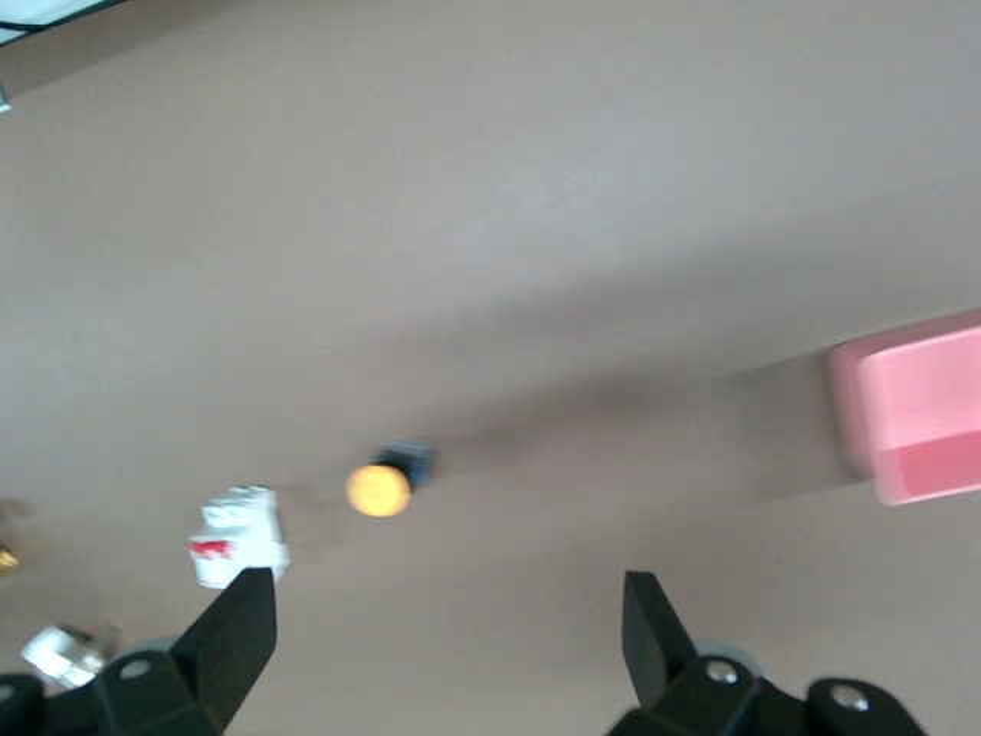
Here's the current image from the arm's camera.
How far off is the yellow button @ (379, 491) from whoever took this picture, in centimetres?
43.5 centimetres.
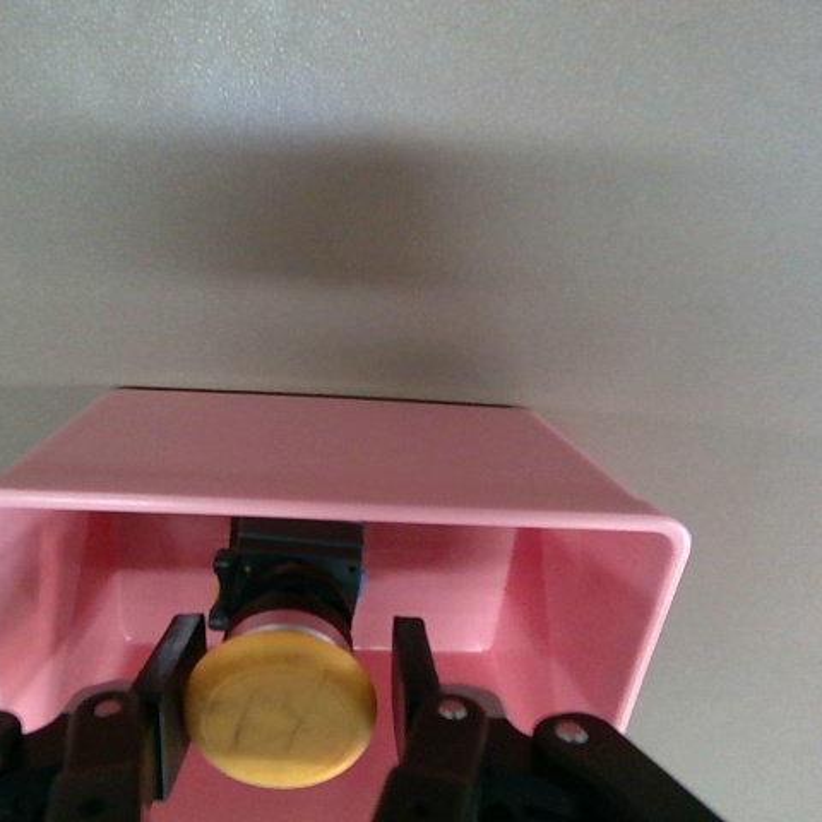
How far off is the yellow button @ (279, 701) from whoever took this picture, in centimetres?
12.6 centimetres.
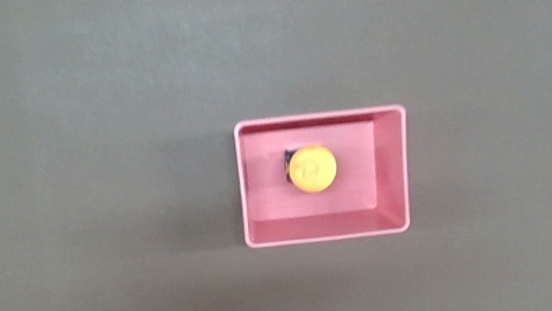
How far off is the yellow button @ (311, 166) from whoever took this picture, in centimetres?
44.5 centimetres.
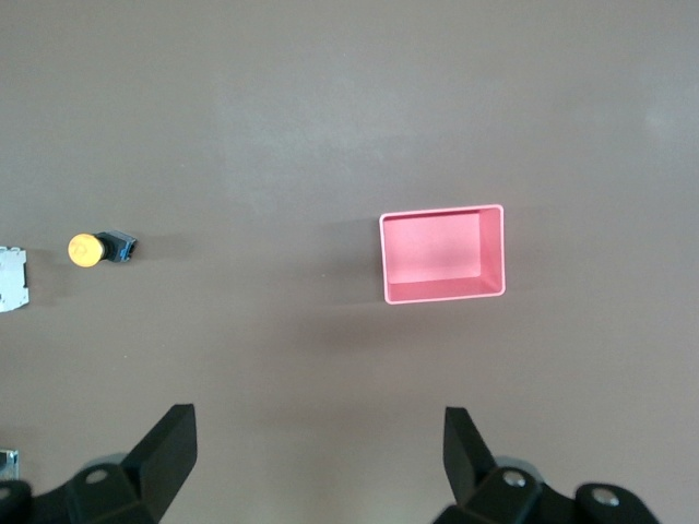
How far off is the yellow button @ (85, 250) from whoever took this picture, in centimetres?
48.9 centimetres.
